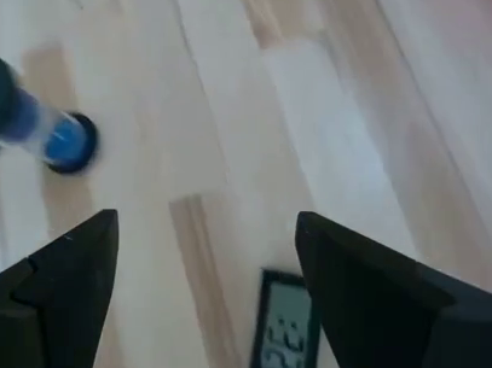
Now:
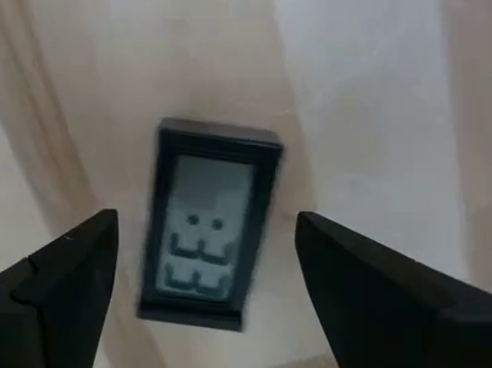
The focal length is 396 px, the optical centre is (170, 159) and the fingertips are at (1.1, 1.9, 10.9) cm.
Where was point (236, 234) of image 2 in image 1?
[305, 332]
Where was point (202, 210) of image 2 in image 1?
[285, 316]
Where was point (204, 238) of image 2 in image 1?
[287, 333]
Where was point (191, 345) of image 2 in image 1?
out of view
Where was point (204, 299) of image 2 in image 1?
out of view
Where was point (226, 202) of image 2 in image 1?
[298, 311]
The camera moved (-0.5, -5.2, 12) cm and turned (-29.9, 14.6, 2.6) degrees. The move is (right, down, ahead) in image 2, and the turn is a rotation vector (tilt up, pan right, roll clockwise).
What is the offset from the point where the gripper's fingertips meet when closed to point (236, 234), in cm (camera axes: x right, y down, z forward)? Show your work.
Match in image 1: (305, 332)
Lens distortion: small
Corrected for the turn = (305, 332) rotated by (29.9, -14.6, -2.6) degrees = (194, 108)
Shift in y = 108 − 234 = -126 px
Pixels from centre = 108 − 159 = -51 px
Depth = (focal length × move down − pixels from centre × move ahead) ÷ shift = (396 × (-5.2) − (-51) × 12) ÷ (-126) = (-2059.2 − (-612)) ÷ (-126) = -1447.2 ÷ (-126) = 11.5 cm
Right of the camera = (x − centre x) × depth ÷ focal length = (236 − 170) × 11.5 ÷ 396 = 1.9 cm
Down from the camera = (y − centre y) × depth ÷ focal length = (234 − 159) × 11.5 ÷ 396 = 2.2 cm
Offset = (right, down, depth) − fingertips = (1.9, 2.2, 11.5) − (1.1, 1.9, 10.9) = (0.8, 0.3, 0.6) cm
Between the fingers? yes
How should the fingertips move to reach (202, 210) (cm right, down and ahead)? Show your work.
Match in image 1: (285, 316)
Lens distortion: small
Corrected for the turn = (285, 316) rotated by (29.9, -14.6, -2.6) degrees = (177, 96)
Shift in y = 96 − 210 = -114 px
Pixels from centre = 96 − 159 = -63 px
Depth = (focal length × move down − pixels from centre × move ahead) ÷ shift = (396 × (-5.2) − (-63) × 12) ÷ (-114) = (-2059.2 − (-756)) ÷ (-114) = -1303.2 ÷ (-114) = 11.4 cm
Right of the camera = (x − centre x) × depth ÷ focal length = (202 − 170) × 11.4 ÷ 396 = 0.9 cm
Down from the camera = (y − centre y) × depth ÷ focal length = (210 − 159) × 11.4 ÷ 396 = 1.5 cm
Offset = (right, down, depth) − fingertips = (0.9, 1.5, 11.4) − (1.1, 1.9, 10.9) = (-0.2, -0.4, 0.5) cm
Between the fingers? maybe
